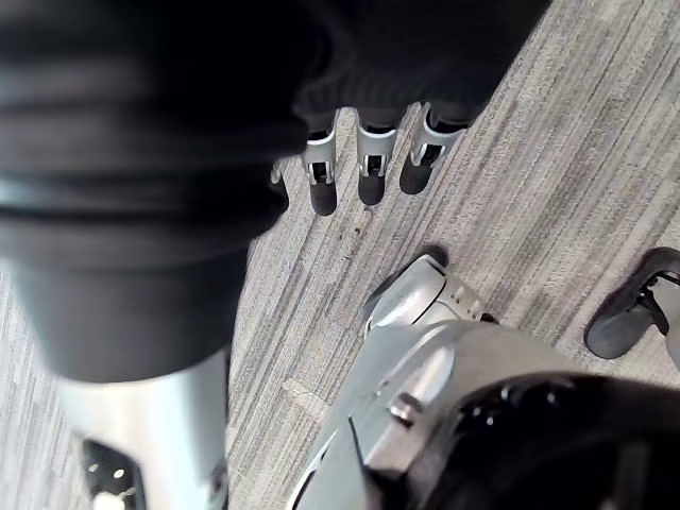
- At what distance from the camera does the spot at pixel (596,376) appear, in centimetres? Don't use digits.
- Twelve centimetres
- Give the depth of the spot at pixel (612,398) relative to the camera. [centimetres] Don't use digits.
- Ten centimetres
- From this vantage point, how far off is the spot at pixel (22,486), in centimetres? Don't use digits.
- One hundred thirteen centimetres
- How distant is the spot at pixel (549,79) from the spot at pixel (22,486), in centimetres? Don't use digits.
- One hundred ninety-two centimetres
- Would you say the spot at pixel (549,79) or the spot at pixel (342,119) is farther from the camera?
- The spot at pixel (342,119)
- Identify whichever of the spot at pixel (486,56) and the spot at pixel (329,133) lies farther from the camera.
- The spot at pixel (329,133)
